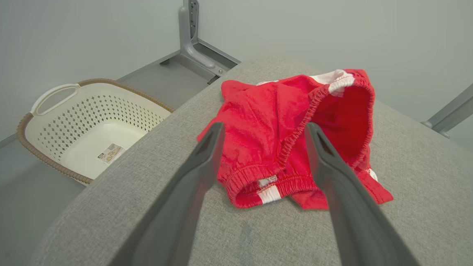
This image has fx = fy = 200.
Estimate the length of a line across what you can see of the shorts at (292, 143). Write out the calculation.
Physical size ≈ 14.8 cm
Endpoints: (286, 78), (298, 204)
Apparent size = √((298 - 286)² + (204 - 78)²) = 127 px
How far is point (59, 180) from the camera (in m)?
0.479
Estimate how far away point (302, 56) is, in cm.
73.4
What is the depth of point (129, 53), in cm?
61.3
